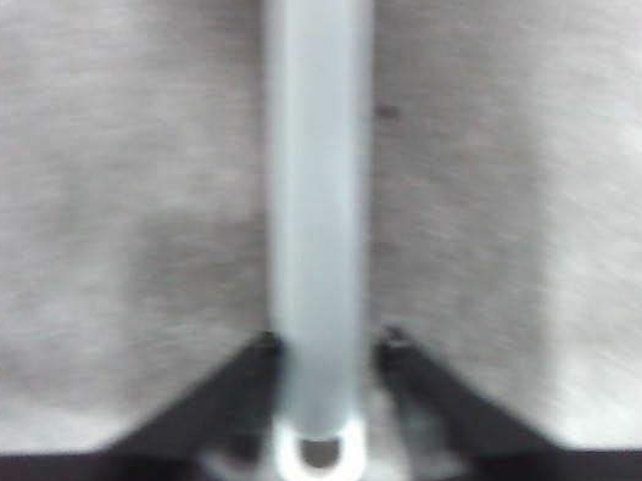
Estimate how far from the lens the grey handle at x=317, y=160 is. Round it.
approximately 12 centimeters

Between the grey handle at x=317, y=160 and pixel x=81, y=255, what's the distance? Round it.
approximately 6 centimeters

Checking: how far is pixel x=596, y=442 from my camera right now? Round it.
approximately 14 centimeters

